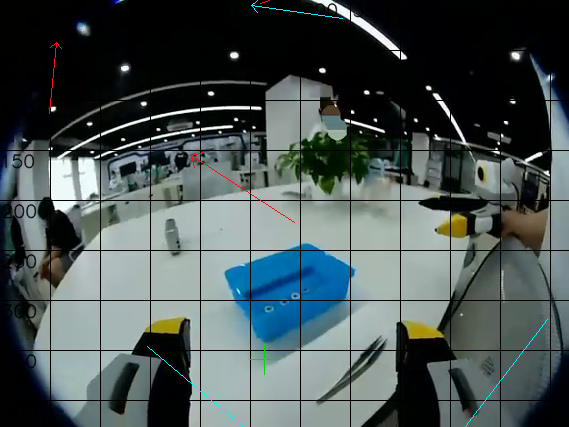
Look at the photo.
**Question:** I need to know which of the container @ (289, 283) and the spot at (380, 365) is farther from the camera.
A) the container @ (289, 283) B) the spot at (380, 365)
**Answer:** A) the container @ (289, 283)

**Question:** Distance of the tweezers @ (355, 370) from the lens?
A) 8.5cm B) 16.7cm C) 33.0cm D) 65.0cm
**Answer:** B) 16.7cm

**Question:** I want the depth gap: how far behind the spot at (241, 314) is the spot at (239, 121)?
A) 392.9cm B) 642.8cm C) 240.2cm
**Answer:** A) 392.9cm

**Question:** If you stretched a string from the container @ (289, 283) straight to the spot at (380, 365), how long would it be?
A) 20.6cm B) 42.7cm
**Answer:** A) 20.6cm

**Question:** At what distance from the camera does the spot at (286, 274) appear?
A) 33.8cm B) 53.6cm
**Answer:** A) 33.8cm

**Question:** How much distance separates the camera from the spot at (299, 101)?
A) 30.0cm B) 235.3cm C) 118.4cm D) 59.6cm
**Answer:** B) 235.3cm

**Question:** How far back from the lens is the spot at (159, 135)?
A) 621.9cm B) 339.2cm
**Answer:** B) 339.2cm

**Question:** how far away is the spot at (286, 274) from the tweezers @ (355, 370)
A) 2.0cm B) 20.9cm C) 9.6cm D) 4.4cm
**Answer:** B) 20.9cm

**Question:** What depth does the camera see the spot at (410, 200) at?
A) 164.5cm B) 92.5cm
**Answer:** B) 92.5cm

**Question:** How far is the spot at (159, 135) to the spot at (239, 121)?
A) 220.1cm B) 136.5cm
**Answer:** A) 220.1cm

